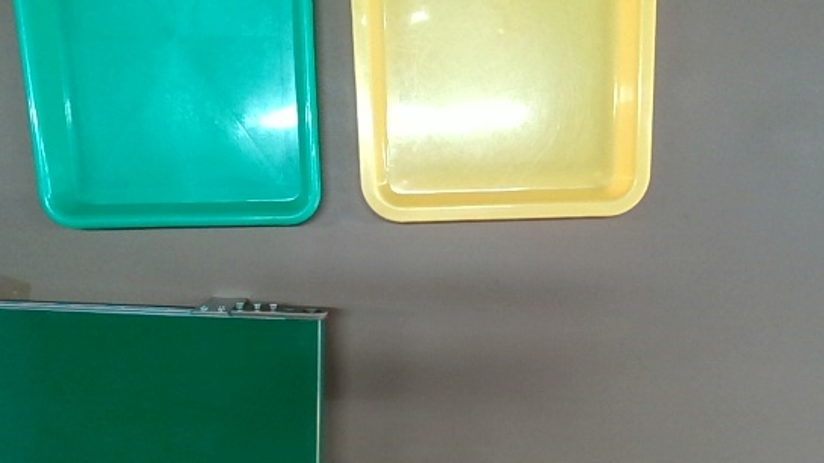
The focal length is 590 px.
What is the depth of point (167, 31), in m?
0.522
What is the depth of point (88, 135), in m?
0.536
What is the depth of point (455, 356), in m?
0.583
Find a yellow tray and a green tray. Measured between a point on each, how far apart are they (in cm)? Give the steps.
Yellow tray: at (505, 37), depth ≈ 53.3 cm
Green tray: at (170, 53), depth ≈ 52.5 cm
Offset in the image plane ≈ 30.5 cm
Depth offset = 53.3 - 52.5 = 0.8 cm
Distance = √(offset in the image plane² + depth offset²) = √(30.5² + 0.8²) = 30.5 cm
